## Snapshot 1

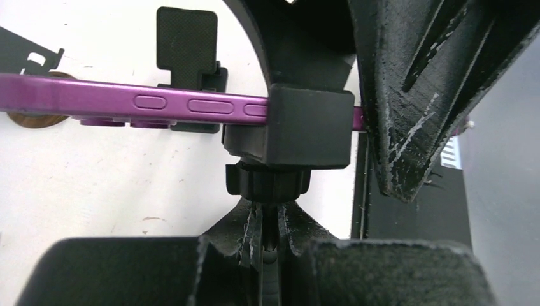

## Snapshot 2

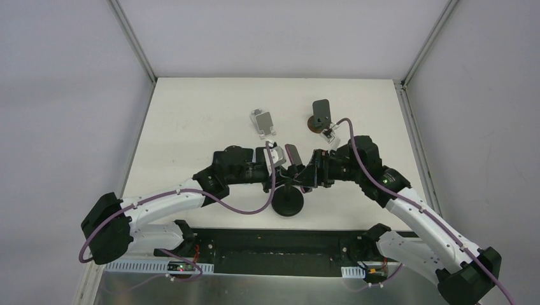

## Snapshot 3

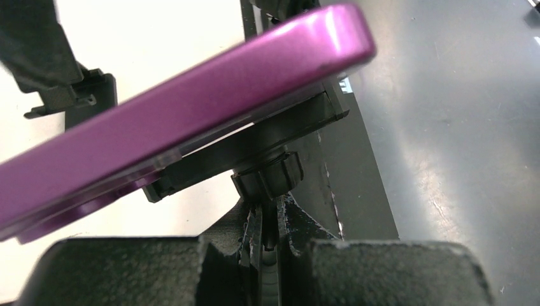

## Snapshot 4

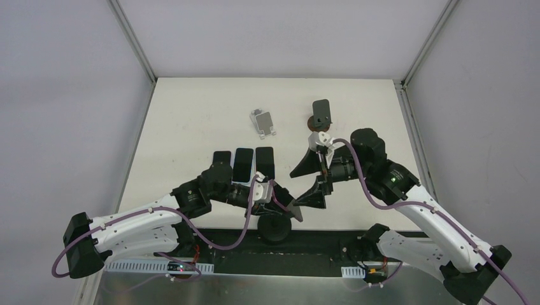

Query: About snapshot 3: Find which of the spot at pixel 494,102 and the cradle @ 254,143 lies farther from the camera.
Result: The spot at pixel 494,102
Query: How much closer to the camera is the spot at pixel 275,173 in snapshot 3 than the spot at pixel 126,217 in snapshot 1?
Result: 21.7 centimetres
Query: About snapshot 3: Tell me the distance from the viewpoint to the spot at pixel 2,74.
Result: 42.2 centimetres
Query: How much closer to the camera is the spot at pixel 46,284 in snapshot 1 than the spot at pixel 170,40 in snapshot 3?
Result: 42.5 centimetres
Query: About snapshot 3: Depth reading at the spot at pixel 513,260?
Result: 30.9 centimetres
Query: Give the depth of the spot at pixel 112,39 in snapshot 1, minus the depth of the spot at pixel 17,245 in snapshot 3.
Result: 12.0 centimetres
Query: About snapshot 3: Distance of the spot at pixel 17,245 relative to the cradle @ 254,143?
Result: 38.4 centimetres
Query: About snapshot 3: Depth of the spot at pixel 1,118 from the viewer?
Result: 39.0 centimetres
